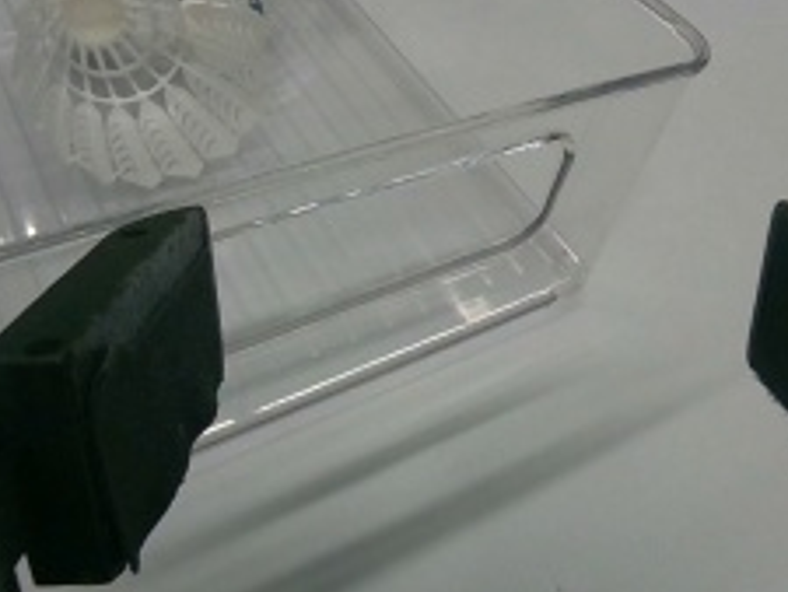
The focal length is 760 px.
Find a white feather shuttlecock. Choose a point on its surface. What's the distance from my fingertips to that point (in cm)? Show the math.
Where the fingertips would meet: at (468, 251), depth: about 10.8 cm
White feather shuttlecock: at (141, 113), depth: about 22.7 cm
Ahead = object depth - fingertip depth = 22.7 - 10.8 = 11.9 cm
Right of the fingertips: about -9.3 cm
Down from the fingertips: about -4.7 cm
Distance = sqrt(ahead^2 + right^2 + down^2) = sqrt(11.9^2 + (-9.3)^2 + (-4.7)^2) = 15.8 cm
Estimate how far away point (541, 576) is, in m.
0.16
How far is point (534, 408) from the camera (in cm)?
18.7
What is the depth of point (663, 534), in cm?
17.2
